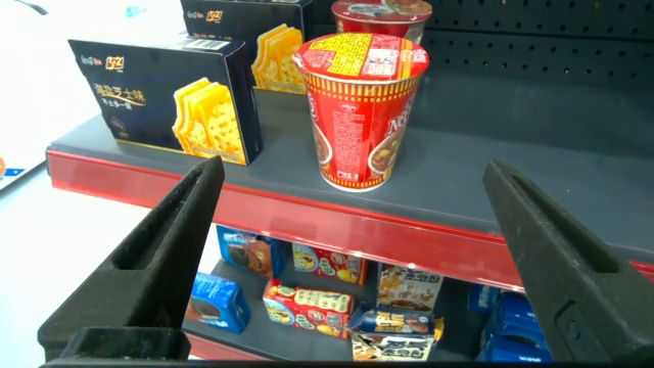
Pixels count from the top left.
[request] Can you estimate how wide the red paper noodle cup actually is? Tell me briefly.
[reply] Side to side, the width of the red paper noodle cup is about 7.4cm.
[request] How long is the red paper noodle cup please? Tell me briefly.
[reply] The overall length of the red paper noodle cup works out to 11.4cm.
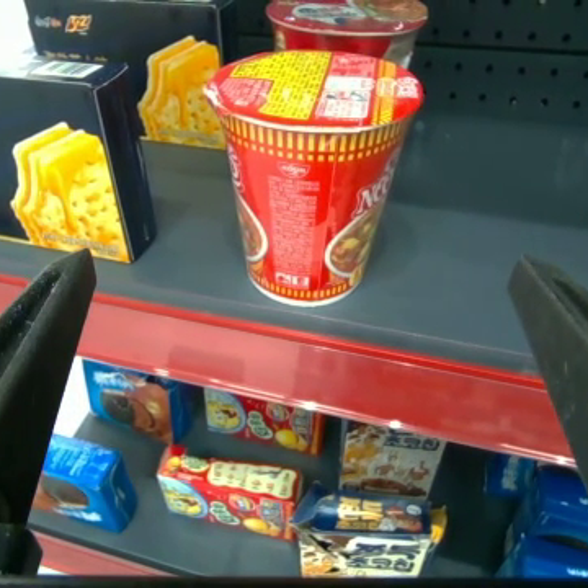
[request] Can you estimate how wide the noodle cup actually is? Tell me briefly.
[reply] Side to side, the width of the noodle cup is about 7.2cm.
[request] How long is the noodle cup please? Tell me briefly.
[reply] The overall length of the noodle cup works out to 11.4cm.
